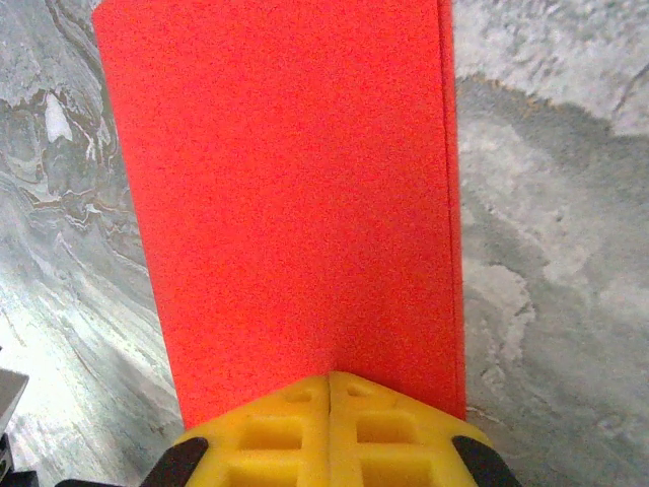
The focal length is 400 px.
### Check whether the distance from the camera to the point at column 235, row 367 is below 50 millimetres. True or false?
false

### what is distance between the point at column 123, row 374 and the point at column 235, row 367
80 millimetres

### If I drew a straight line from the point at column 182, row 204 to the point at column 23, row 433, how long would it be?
302 millimetres

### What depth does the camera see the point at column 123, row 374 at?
166 millimetres

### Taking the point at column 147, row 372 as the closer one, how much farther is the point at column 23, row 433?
143 millimetres

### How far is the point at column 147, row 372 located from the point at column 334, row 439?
115 millimetres

